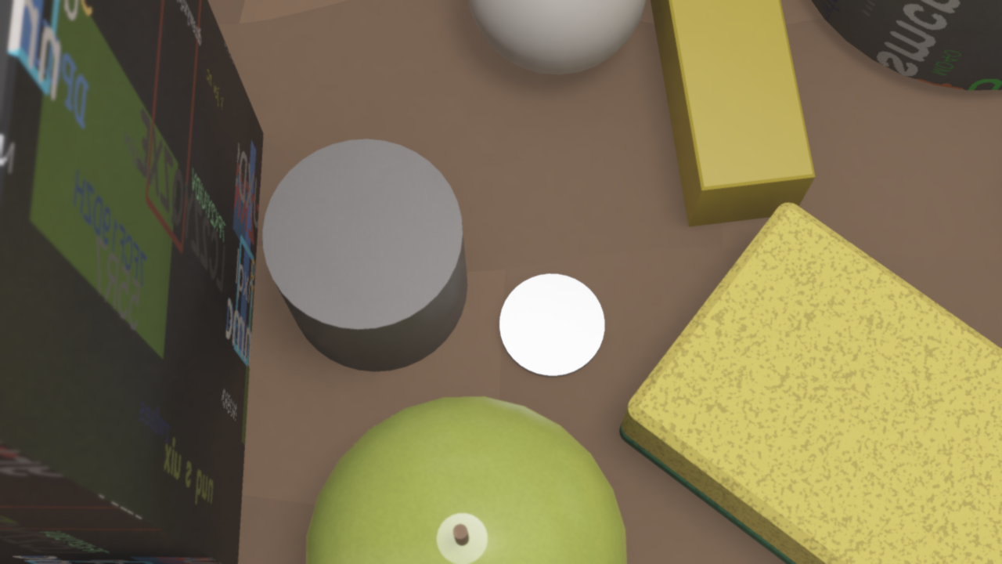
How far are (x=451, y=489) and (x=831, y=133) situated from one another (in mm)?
134

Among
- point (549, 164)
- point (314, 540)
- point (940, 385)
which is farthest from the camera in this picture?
point (549, 164)

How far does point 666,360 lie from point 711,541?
43 millimetres

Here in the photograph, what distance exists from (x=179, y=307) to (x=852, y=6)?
0.16 m

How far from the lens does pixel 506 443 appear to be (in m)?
0.26

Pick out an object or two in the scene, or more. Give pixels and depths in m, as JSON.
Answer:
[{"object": "coin", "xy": [552, 325], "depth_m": 0.320}]

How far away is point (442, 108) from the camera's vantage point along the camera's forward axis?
1.105ft

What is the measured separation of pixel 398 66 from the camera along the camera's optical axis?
340 mm

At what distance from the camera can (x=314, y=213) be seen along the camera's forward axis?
291mm

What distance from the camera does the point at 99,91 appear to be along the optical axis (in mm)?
202

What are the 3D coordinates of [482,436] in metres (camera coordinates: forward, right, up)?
(0.264, -0.003, -0.028)

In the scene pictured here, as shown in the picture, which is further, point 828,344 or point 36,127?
point 828,344

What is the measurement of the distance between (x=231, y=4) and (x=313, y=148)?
4.2cm

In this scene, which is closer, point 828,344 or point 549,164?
point 828,344

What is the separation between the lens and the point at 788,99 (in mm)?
310

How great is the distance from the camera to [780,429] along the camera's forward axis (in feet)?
0.94

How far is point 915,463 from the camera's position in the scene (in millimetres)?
285

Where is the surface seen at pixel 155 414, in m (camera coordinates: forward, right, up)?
(0.235, -0.055, -0.021)
